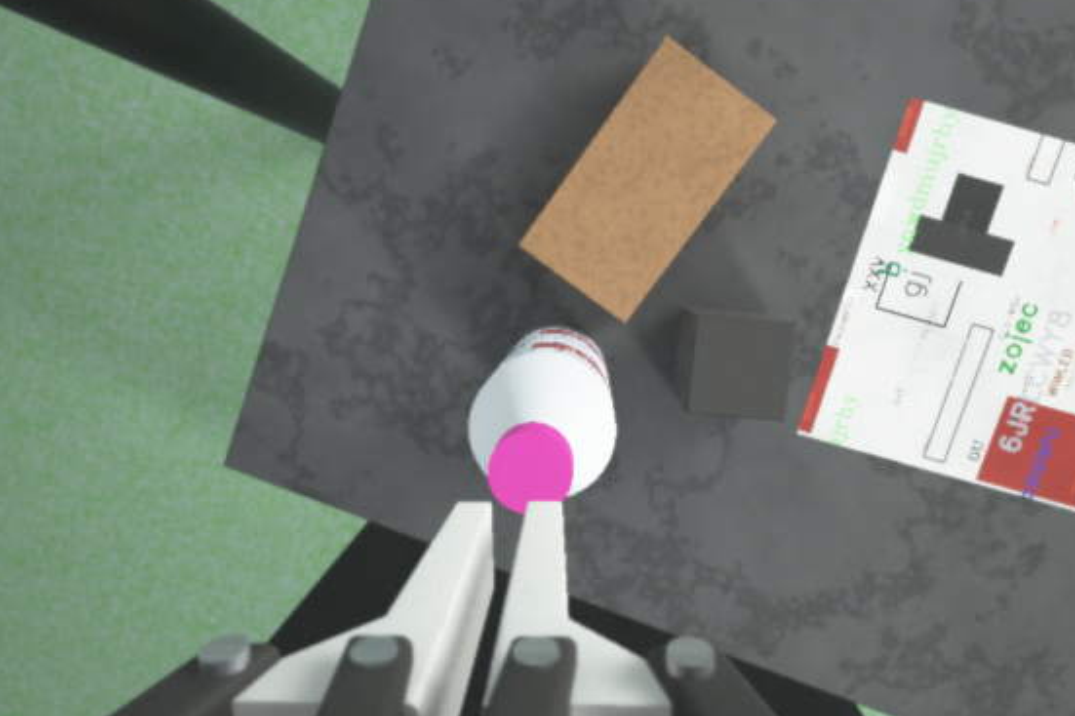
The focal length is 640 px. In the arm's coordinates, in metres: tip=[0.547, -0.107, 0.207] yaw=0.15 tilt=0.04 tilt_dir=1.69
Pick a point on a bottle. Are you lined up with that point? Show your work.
Bottle: at (547, 402)
Going straight down, the gripper lands at: (556, 373)
Error right in the image: about -0.003 m
Error up in the image: about -0.008 m
Image right, in the arm's axes = (cos(yaw), sin(yaw)) = (cos(0.15), sin(0.15)) = (0.989, 0.149)
Image up, in the arm's axes = (-sin(yaw), cos(yaw)) = (-0.149, 0.989)
Move = error right * image right + error up * image up = -0.003 * (0.989, 0.149) + (-0.008) * (-0.149, 0.989) = (-0.002, -0.008) m
Target = tip + move = (0.547, -0.107) + (-0.002, -0.008) = (0.545, -0.115) m
Distance to move = sqrt((-0.002)^2 + (-0.008)^2) = 0.008 m
Lined up (within 0.02 m)? 0.008 < 0.02, so yes
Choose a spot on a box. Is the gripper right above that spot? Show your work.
Box: at (646, 180)
Going straight down, the gripper lands at: (556, 373)
Error right in the image: about 0.045 m
Error up in the image: about 0.089 m
Image right, in the arm's axes = (cos(yaw), sin(yaw)) = (cos(0.15), sin(0.15)) = (0.989, 0.149)
Image up, in the arm's axes = (-sin(yaw), cos(yaw)) = (-0.149, 0.989)
Move = error right * image right + error up * image up = 0.045 * (0.989, 0.149) + 0.089 * (-0.149, 0.989) = (0.031, 0.095) m
Target = tip + move = (0.547, -0.107) + (0.031, 0.095) = (0.578, -0.012) m
Distance to move = sqrt(0.031^2 + 0.095^2) = 0.100 m
Lined up (within 0.02 m)? 0.100 >= 0.02, so no
